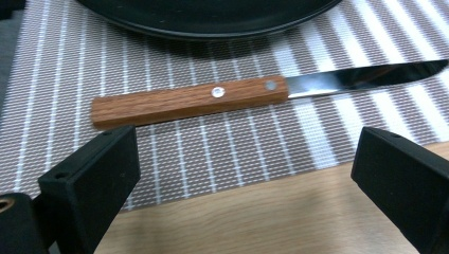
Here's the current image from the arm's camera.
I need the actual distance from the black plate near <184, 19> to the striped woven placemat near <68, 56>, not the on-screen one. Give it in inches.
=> approx. 2.9 inches
